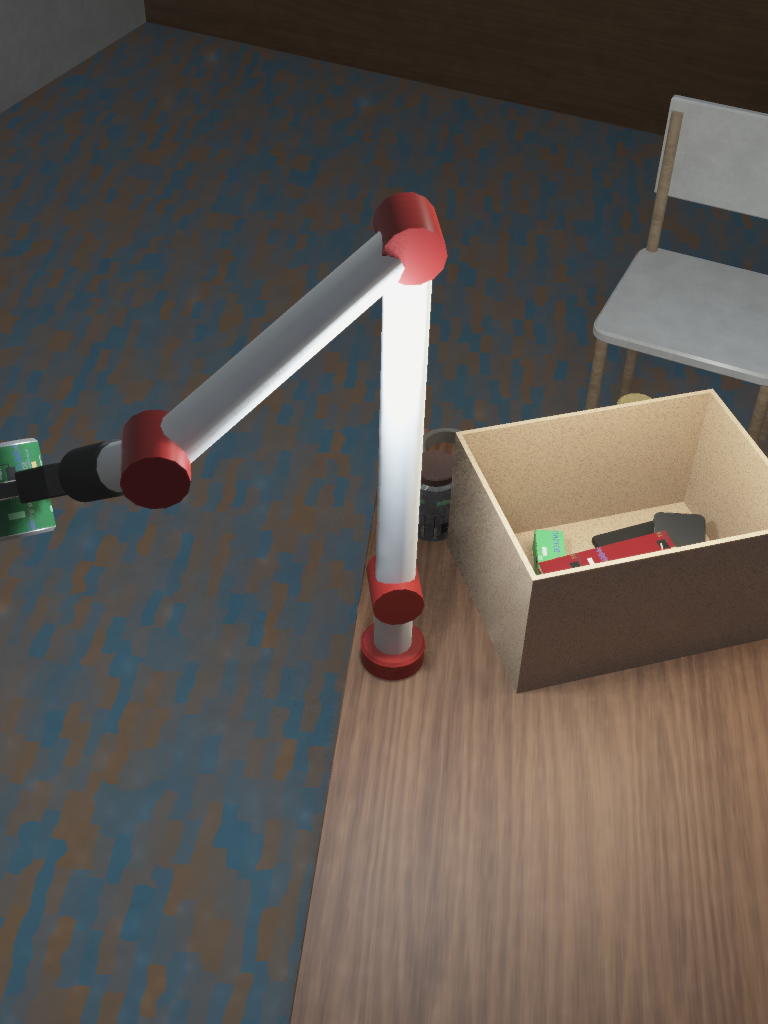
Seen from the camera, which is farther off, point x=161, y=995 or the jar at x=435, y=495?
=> point x=161, y=995
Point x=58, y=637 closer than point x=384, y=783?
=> No
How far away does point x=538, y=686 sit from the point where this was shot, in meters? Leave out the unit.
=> 1.72
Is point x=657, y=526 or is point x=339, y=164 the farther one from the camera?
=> point x=339, y=164
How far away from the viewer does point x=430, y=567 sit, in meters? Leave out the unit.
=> 1.89
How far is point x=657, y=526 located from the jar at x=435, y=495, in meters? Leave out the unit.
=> 0.34
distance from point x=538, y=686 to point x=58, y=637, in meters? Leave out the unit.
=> 1.39
